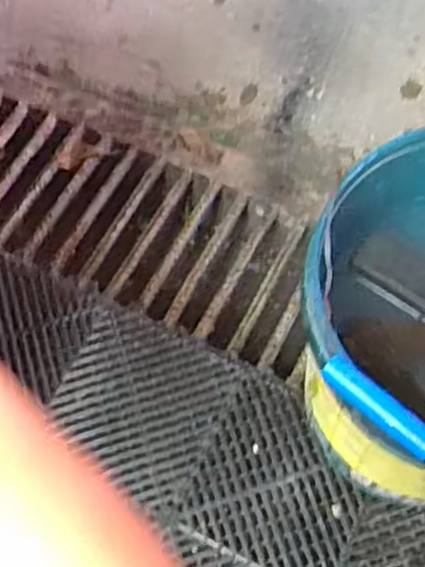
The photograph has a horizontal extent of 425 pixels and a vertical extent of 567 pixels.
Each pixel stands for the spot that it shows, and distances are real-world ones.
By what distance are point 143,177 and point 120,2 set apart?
30.1cm

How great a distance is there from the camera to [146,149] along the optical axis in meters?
1.03

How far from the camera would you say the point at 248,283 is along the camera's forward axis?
0.92 m

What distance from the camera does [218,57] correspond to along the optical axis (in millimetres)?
1056

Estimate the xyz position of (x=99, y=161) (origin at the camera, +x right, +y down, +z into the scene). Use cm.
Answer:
(-16.1, -17.5, 101.6)

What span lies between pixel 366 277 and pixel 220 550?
0.36 metres

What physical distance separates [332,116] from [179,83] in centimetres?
23.3

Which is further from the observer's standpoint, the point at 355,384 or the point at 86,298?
the point at 86,298

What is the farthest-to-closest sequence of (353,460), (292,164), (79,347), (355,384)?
(292,164), (79,347), (353,460), (355,384)

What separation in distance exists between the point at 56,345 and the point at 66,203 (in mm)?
218

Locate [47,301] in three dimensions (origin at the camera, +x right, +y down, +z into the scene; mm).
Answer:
(-215, 26, 915)

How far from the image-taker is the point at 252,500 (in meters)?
0.79

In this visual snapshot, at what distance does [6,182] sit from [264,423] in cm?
51.7

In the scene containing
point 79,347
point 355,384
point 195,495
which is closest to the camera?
point 355,384

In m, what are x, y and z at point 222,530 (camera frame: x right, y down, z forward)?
(0.011, 0.288, 0.778)

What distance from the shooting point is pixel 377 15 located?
1.07m

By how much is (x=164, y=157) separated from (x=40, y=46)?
280 millimetres

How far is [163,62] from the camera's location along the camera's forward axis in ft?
3.48

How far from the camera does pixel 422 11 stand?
1068mm

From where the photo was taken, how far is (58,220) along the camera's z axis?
0.98m

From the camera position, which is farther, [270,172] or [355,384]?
[270,172]

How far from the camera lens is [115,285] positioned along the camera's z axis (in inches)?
36.86

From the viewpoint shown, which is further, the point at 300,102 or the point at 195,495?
the point at 300,102
